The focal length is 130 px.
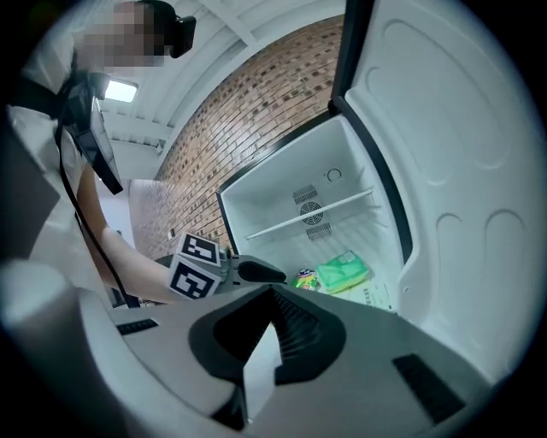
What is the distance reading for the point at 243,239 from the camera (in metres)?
0.384

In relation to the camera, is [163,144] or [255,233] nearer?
[255,233]

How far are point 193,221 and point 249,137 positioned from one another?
91.5 cm

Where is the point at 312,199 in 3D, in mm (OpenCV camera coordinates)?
(130, -72, 457)

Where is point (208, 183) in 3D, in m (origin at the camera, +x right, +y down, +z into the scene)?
(-0.540, -0.290, 0.954)

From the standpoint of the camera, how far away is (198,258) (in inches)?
6.99

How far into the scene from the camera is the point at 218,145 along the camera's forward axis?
854 mm

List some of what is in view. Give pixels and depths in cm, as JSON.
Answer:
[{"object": "small green bottle", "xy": [305, 278], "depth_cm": 42.0}]

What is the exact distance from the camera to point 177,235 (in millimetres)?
1371

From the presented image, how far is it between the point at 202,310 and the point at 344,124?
0.326 metres

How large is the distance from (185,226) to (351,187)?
1476 millimetres

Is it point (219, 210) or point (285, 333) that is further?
point (219, 210)

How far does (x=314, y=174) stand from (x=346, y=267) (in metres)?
0.314

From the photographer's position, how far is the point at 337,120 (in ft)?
0.693

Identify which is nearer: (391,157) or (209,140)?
(391,157)

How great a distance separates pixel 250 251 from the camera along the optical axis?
39.0 cm

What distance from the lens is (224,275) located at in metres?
0.206

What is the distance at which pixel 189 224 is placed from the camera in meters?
1.185
